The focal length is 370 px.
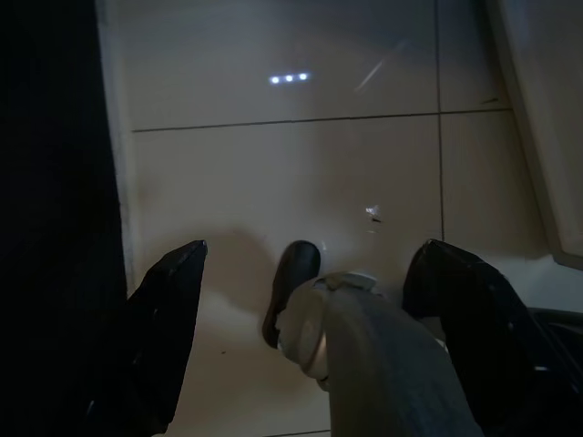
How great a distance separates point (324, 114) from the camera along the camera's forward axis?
63.7 cm

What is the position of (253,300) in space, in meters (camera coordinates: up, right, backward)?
(-0.149, -0.071, -0.651)

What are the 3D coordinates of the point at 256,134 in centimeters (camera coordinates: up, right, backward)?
(14.1, -6.4, -63.1)

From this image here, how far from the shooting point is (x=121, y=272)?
636mm

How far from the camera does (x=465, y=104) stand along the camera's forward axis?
0.653m

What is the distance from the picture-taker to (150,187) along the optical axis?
2.057 ft

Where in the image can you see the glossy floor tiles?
[288, 78]

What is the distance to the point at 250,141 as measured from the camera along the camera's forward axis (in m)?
0.632

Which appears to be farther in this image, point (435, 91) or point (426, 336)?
point (435, 91)

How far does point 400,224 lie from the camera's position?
66.2 centimetres

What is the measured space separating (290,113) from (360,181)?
0.558ft

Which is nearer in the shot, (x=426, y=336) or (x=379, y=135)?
(x=426, y=336)

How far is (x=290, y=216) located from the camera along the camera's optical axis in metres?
0.646

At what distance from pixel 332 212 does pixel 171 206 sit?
10.99 inches

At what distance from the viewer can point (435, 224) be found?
668 millimetres

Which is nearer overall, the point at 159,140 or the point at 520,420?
the point at 520,420

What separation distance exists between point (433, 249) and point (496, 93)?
26.40 inches

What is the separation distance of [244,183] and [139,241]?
20.6 cm
